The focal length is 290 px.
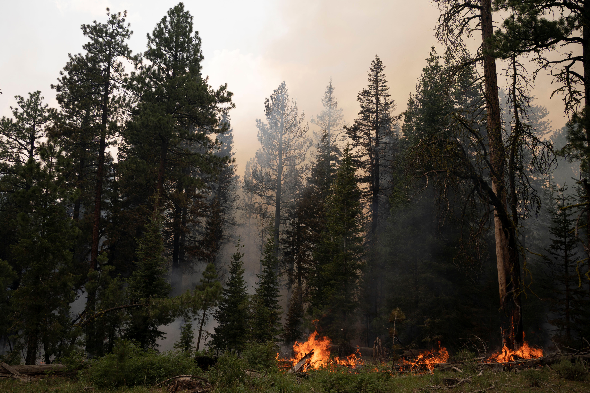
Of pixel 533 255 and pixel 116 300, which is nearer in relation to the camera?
pixel 116 300

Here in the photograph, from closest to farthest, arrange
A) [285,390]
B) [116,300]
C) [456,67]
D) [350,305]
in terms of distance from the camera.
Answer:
[285,390], [456,67], [116,300], [350,305]

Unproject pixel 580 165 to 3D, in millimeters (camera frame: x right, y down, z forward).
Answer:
(6981, -760, 7141)

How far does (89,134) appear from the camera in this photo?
17125mm

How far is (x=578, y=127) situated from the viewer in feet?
23.9

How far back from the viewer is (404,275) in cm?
1839

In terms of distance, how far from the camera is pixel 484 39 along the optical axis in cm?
907

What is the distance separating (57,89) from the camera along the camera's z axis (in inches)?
704

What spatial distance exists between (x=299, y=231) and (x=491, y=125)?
17936 mm

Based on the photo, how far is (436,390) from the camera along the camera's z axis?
7.09 metres

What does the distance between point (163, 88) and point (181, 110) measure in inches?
68.7

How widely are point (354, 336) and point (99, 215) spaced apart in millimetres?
16783

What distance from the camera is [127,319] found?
13.5m

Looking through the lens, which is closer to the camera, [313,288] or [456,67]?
[456,67]

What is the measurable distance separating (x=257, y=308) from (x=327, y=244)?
21.1 ft

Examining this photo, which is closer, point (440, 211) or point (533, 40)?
point (533, 40)

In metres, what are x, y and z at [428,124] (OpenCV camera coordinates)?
(8.68, -4.68, 18.97)

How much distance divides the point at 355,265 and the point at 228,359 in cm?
1272

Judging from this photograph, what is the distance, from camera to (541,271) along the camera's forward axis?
19.4 m

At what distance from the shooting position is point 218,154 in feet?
134

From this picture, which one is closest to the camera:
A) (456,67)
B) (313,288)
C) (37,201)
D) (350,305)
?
(456,67)

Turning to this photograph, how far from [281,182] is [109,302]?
818 inches

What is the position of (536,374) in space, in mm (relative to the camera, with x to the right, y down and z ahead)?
(5797, 4288, 7023)
